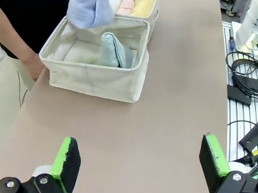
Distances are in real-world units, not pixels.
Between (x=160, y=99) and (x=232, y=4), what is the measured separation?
2.334 meters

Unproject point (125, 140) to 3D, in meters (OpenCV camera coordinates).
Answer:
(-0.009, 0.115, 0.576)

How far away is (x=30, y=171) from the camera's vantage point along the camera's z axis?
0.511 metres

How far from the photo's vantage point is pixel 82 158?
542 mm

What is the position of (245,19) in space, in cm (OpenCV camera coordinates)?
(57.3, -37.2, 95.5)

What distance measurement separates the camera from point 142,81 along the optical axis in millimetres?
679

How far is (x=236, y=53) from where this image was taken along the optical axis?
98.6 cm

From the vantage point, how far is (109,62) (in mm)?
543

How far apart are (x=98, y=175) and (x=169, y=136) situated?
21.0 cm

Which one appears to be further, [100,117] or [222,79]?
[222,79]

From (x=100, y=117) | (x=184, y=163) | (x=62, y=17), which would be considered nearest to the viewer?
(x=184, y=163)

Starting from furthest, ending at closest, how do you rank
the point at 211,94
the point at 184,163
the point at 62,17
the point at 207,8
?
the point at 207,8
the point at 62,17
the point at 211,94
the point at 184,163

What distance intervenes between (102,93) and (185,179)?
1.064 ft

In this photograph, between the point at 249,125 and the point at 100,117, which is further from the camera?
the point at 249,125

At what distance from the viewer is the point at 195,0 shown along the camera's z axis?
96.7cm

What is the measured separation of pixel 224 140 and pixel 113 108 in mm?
323

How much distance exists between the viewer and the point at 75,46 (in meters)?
0.749

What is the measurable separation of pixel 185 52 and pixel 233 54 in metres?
0.374

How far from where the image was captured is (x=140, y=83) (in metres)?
0.667

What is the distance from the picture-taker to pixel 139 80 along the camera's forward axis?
0.651 metres

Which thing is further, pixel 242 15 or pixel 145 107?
pixel 242 15

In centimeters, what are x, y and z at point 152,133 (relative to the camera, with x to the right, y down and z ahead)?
(6.3, 10.0, 58.8)

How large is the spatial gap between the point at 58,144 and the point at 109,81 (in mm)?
212
